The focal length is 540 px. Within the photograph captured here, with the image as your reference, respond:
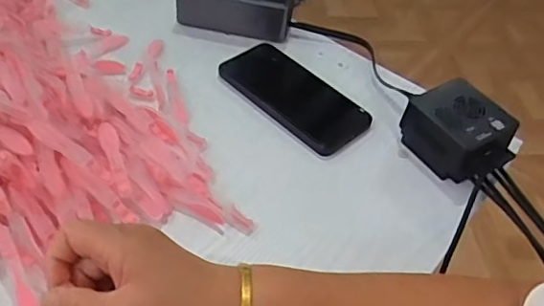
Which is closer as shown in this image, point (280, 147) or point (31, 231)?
point (31, 231)

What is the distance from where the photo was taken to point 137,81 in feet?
1.790

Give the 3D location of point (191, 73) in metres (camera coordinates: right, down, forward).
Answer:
(-0.085, -0.084, 0.570)

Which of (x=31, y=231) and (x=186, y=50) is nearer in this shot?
(x=31, y=231)

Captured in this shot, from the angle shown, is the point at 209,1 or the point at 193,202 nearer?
the point at 193,202

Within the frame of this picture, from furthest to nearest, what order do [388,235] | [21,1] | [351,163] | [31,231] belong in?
[21,1], [351,163], [388,235], [31,231]

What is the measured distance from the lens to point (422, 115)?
1.618 feet

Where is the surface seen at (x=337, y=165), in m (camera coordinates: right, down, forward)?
(0.060, 0.012, 0.498)

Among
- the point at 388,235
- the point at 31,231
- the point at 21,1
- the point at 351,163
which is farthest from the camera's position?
the point at 21,1

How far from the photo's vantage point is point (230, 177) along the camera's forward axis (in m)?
0.478

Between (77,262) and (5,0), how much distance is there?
365 millimetres

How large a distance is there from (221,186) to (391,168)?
161 millimetres

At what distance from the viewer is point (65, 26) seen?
58.9 centimetres

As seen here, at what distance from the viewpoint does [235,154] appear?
0.498 m

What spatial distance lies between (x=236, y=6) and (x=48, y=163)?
11.08 inches

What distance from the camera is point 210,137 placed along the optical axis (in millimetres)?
505

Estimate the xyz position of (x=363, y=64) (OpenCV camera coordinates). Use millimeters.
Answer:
(104, -101, 615)

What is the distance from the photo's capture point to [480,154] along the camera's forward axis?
49.7 cm

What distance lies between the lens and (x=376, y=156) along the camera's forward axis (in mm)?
515

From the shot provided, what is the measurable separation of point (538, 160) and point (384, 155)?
1.413 meters

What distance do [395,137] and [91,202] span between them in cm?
29.1

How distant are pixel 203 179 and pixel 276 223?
0.240ft

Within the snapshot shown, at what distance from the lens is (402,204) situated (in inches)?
18.81
